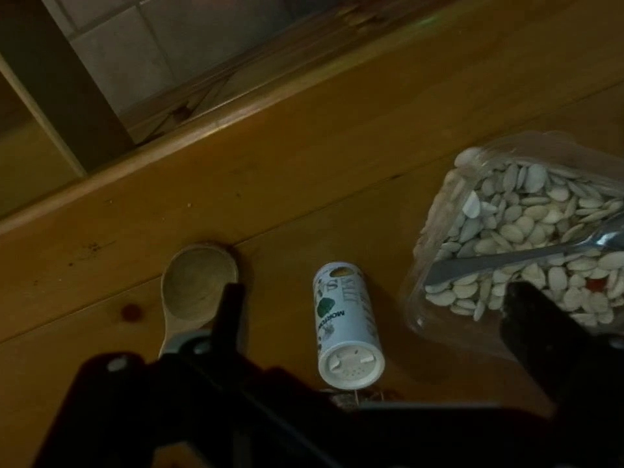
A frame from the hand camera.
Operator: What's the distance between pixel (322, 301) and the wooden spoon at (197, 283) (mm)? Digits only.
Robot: 103
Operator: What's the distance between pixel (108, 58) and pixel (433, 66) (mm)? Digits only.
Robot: 1040
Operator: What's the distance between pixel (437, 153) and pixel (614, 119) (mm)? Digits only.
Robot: 112
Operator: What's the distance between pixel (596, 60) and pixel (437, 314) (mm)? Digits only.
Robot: 186
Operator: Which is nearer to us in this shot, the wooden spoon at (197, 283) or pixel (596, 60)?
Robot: pixel (596, 60)
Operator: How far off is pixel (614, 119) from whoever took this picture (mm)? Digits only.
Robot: 320
